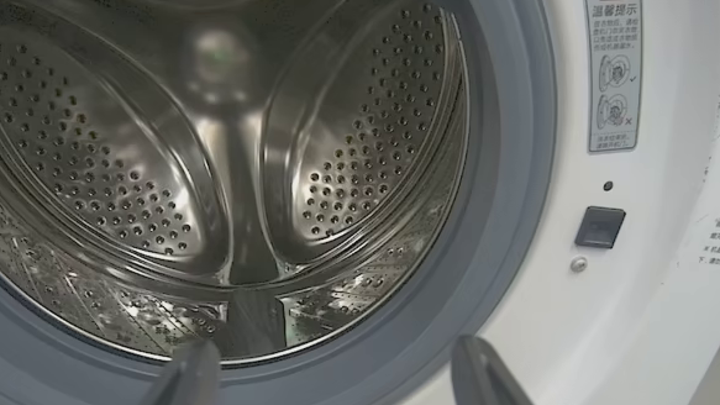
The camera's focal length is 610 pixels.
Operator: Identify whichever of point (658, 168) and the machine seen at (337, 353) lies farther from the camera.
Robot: the machine seen at (337, 353)
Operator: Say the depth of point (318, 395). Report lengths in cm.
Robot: 34.3 cm
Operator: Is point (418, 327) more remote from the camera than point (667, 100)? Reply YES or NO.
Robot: YES
